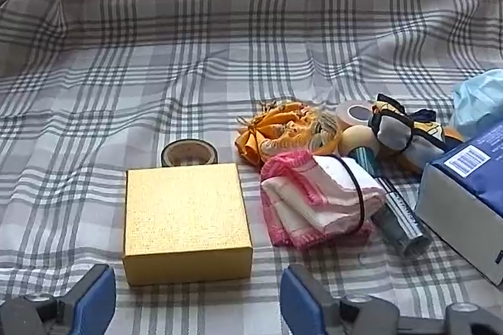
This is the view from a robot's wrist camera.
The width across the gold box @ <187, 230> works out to 0.085 m.
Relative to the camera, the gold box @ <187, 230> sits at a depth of 0.330 m.
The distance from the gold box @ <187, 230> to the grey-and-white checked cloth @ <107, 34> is 0.390 m.
